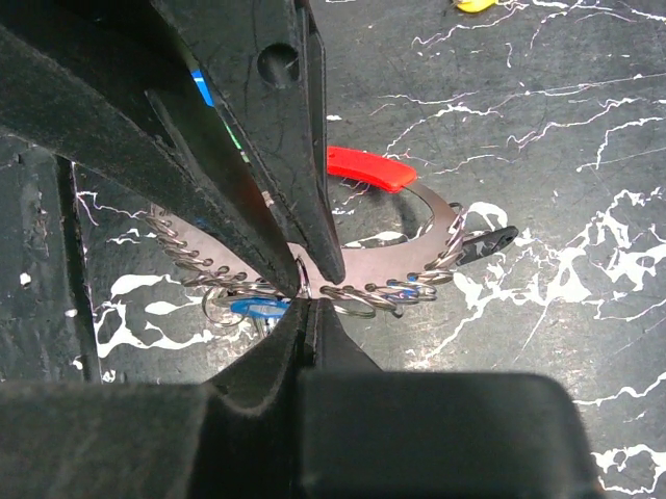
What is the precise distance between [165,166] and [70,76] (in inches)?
1.07

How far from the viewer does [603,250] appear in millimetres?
229

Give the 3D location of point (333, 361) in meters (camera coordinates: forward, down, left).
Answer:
(0.089, 0.022, 0.000)

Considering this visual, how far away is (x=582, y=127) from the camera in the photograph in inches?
9.14

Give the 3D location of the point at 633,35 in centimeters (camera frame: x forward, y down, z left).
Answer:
(23.5, -11.2, -15.7)

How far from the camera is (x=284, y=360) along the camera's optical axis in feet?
0.294

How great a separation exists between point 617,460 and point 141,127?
0.260 meters

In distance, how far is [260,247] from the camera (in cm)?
12.3

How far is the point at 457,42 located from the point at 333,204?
0.351ft

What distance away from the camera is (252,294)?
17.3 centimetres

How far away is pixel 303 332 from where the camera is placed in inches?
4.31

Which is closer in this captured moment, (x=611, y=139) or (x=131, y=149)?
(x=131, y=149)

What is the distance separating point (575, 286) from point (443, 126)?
0.106 meters

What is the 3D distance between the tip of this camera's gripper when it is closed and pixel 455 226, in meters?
0.067

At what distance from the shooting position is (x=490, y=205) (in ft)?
0.753

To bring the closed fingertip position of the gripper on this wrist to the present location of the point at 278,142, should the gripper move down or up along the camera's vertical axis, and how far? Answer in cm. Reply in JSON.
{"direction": "up", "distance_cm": 4.2}

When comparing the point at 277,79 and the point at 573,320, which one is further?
the point at 573,320

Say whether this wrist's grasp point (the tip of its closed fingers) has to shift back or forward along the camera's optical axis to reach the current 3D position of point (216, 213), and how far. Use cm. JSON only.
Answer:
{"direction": "back", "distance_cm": 4.1}

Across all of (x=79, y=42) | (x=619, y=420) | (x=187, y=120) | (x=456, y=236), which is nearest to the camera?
(x=79, y=42)

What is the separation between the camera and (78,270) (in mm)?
230

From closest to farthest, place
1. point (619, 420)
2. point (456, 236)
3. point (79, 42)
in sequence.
point (79, 42), point (456, 236), point (619, 420)

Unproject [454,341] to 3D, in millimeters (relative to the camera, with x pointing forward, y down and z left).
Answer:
(226, 46, -61)

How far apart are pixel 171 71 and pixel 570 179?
20.7 centimetres

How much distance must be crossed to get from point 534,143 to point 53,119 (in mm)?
219

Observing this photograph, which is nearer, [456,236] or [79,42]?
[79,42]

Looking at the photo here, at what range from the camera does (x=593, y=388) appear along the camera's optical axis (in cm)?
22.5

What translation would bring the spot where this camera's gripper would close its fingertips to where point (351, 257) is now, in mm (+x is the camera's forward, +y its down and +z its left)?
(19, -16, -14)
